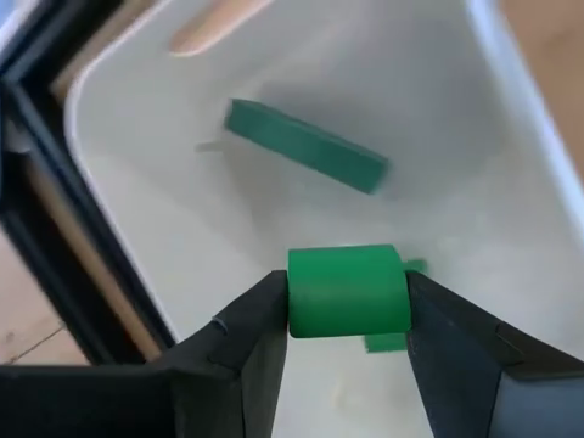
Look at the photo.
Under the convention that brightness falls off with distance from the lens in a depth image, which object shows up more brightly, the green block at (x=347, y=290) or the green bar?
the green block
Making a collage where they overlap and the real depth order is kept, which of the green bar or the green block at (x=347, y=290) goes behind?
the green bar
